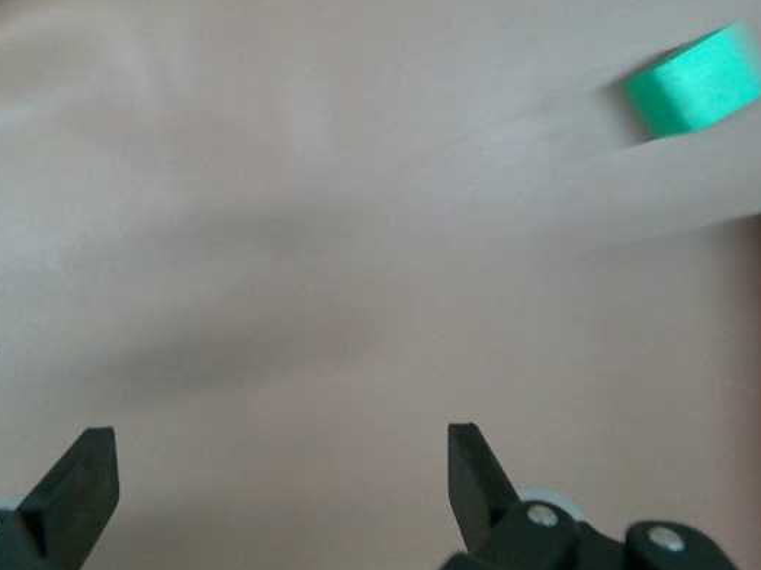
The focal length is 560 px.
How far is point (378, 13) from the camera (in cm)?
40.6
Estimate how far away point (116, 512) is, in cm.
45.4
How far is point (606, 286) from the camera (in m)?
0.41
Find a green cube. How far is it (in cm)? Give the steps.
Location: (715, 74)
Endpoints: (679, 48), (721, 119)
Span in the image = √((721 - 679)² + (119 - 48)²) = 82 px
Real span ≈ 5.2 cm
Depth = focal length · real span / span in the image = 560 · 5.2 / 82 = 35.5 cm
